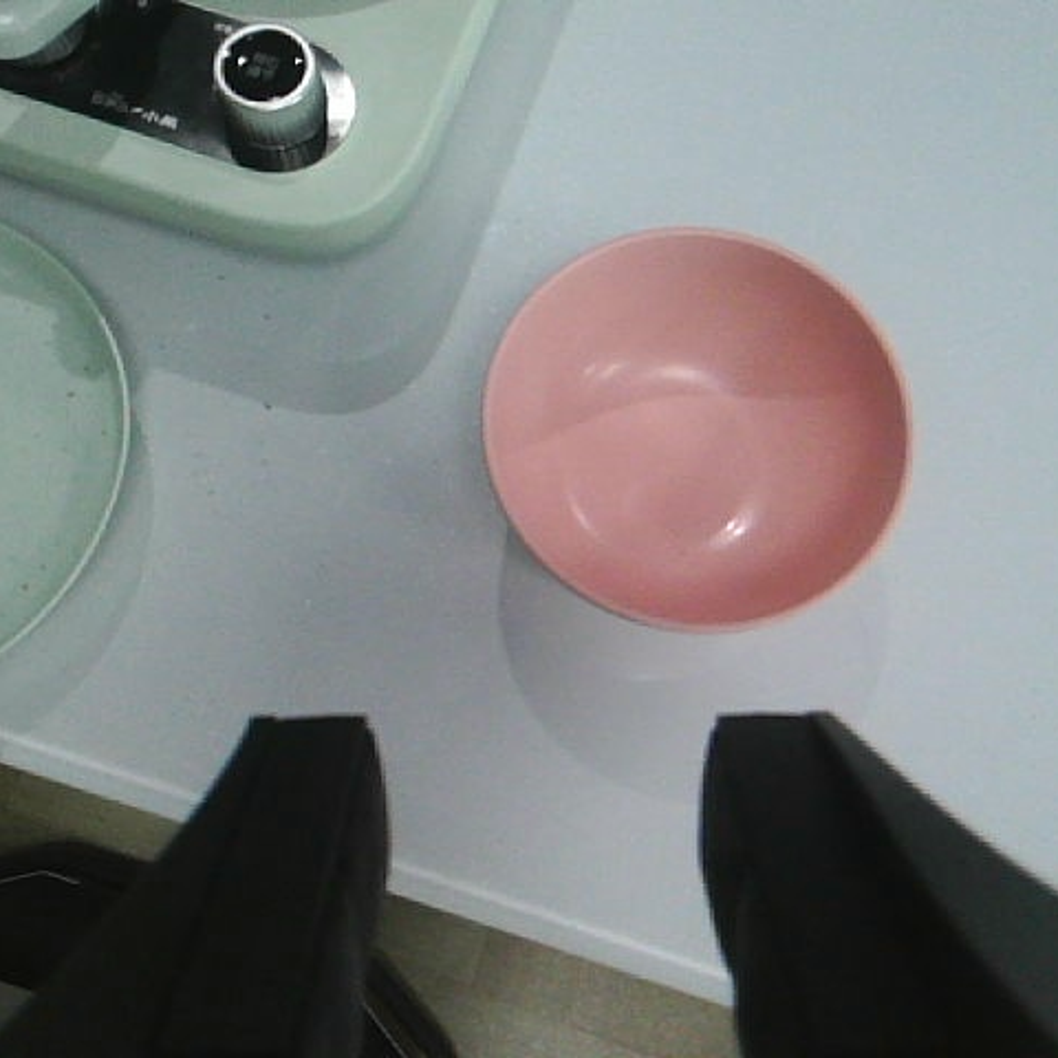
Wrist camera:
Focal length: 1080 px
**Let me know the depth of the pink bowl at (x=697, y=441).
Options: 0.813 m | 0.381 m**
0.381 m

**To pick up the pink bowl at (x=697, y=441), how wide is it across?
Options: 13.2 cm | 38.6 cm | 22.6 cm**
13.2 cm

